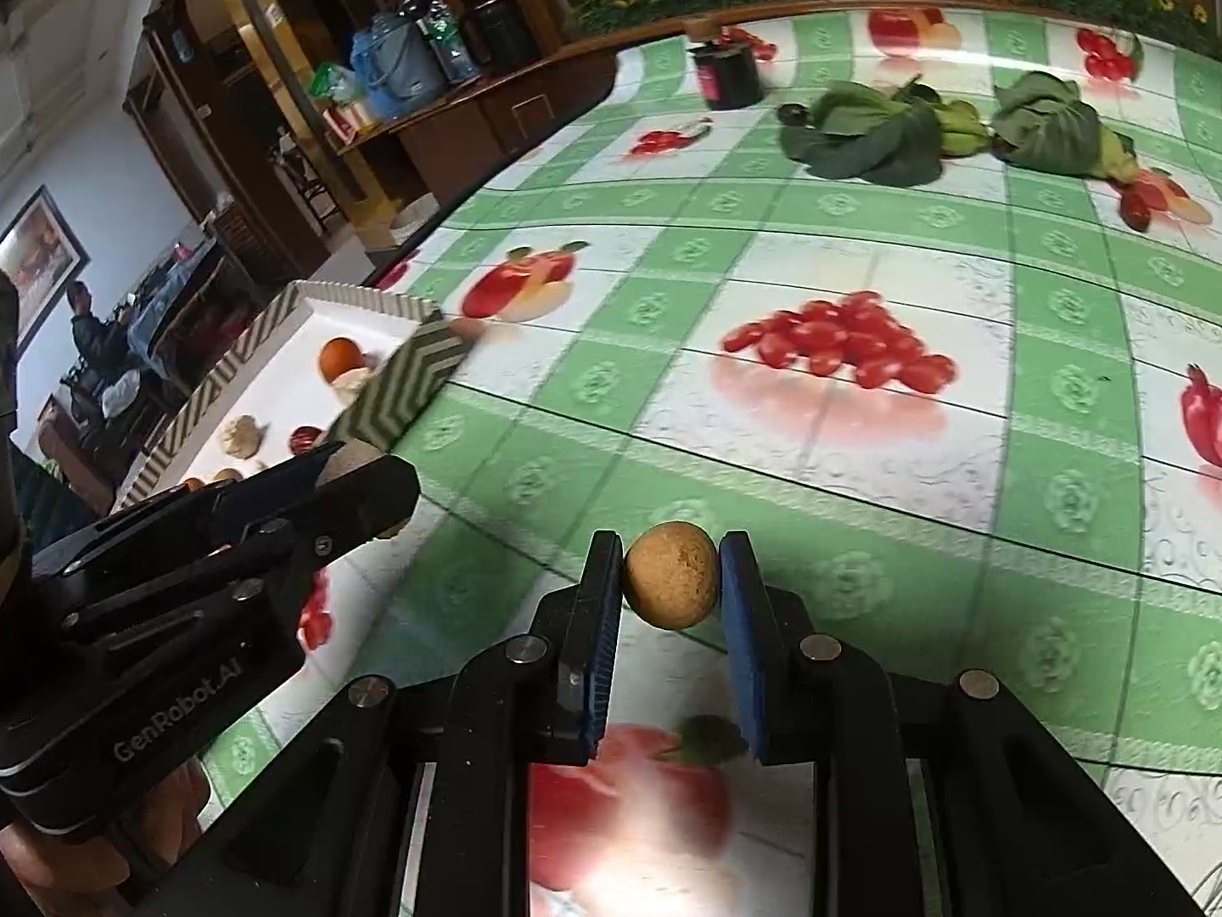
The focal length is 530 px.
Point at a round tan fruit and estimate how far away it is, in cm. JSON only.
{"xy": [671, 576], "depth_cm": 10.7}
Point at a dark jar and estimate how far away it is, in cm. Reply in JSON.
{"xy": [726, 69], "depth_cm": 38.4}
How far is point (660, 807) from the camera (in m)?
0.115
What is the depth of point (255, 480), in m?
0.124
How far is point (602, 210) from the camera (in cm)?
34.1
